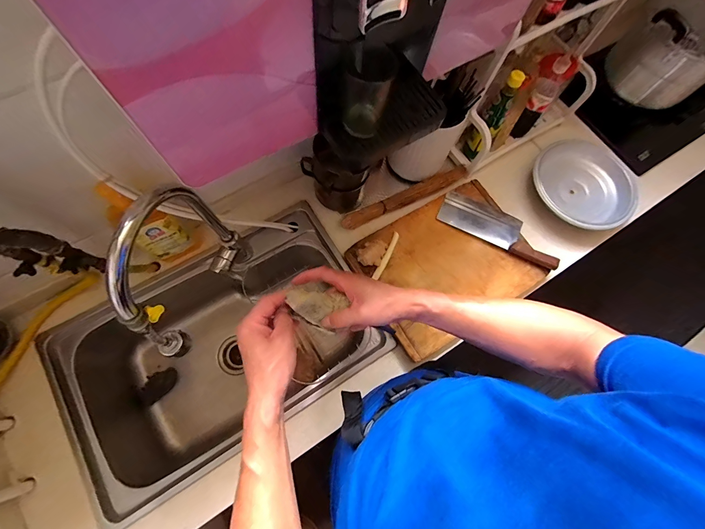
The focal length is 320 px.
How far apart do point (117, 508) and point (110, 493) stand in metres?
0.031

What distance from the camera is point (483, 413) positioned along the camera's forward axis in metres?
0.329

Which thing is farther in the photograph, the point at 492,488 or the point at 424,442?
the point at 424,442

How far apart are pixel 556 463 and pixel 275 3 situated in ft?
1.416

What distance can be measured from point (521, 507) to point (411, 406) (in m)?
0.182

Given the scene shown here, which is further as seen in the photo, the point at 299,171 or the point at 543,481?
the point at 299,171

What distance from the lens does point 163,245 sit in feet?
2.167

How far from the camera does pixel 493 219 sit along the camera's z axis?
808 mm

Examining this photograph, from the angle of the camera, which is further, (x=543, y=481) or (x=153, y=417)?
(x=153, y=417)

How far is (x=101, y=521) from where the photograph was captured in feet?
1.932

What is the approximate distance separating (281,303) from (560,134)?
102.2cm

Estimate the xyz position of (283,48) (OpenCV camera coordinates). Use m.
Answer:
(-0.068, -0.213, 0.311)

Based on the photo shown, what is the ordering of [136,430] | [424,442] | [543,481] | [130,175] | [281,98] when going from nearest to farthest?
[543,481]
[424,442]
[281,98]
[130,175]
[136,430]

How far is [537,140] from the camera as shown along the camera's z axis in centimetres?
96.5

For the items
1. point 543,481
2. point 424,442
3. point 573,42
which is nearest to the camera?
point 543,481

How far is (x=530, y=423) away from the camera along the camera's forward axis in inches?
11.09

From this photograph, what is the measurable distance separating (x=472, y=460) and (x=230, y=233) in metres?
0.594

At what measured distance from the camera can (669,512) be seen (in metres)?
0.177

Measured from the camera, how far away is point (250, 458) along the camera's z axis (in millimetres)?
326

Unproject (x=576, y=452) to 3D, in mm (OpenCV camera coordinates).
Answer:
(166, 140, 234)

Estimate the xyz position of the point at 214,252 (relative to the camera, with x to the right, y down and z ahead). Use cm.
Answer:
(-31.7, -2.8, 72.6)

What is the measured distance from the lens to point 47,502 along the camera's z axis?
60.6 cm

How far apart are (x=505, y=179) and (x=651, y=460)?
2.641 feet
